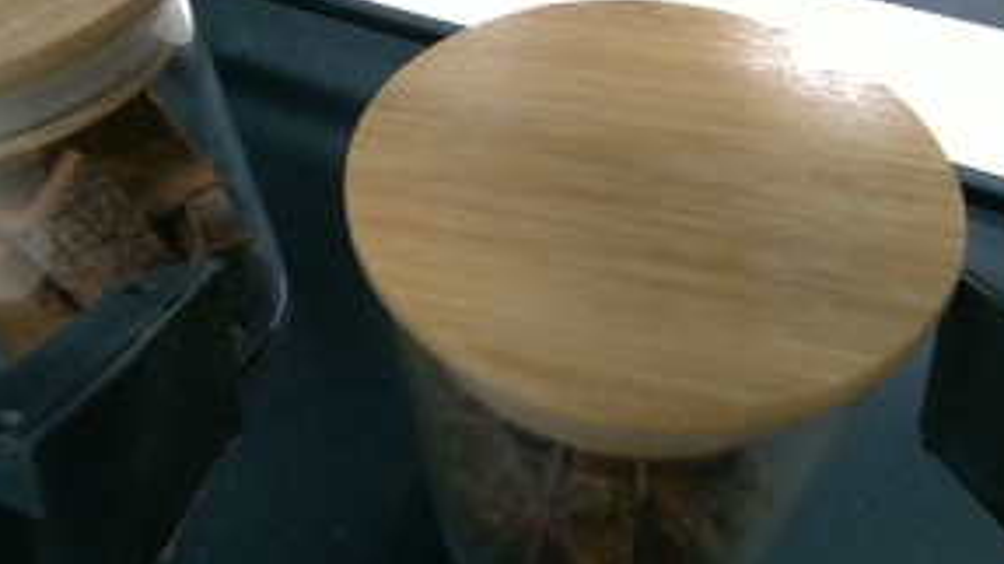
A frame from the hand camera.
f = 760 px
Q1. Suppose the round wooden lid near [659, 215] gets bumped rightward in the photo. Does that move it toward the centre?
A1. No.

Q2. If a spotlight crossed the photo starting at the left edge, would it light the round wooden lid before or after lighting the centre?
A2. After.

